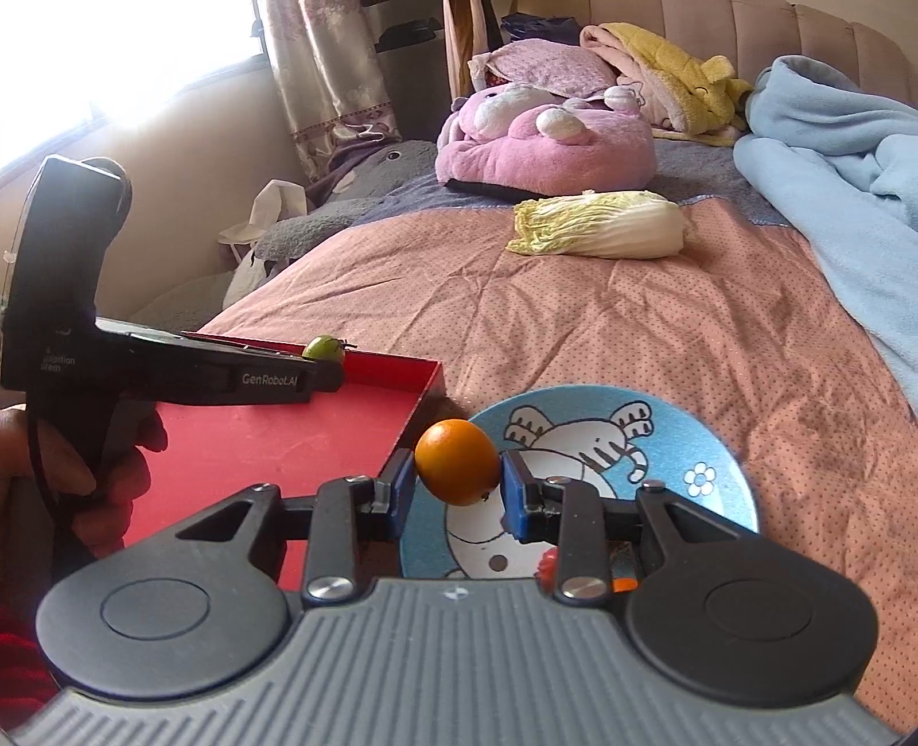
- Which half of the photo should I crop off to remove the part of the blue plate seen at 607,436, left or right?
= right
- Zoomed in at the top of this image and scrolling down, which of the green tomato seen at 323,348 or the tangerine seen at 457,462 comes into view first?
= the green tomato
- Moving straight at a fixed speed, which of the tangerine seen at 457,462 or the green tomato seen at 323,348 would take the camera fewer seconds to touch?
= the tangerine
